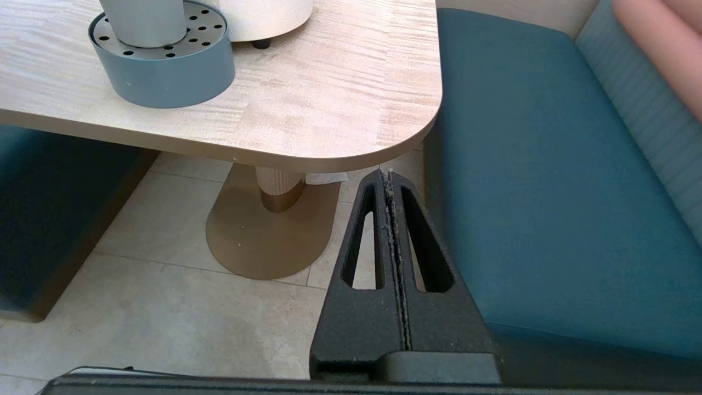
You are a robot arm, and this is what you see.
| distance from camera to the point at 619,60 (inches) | 40 |
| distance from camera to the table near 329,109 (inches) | 14 |
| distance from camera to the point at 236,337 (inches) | 36 |
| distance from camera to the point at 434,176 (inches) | 35 |
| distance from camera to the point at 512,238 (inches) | 26 |
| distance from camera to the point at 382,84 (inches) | 16 |
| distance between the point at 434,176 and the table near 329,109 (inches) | 23 |
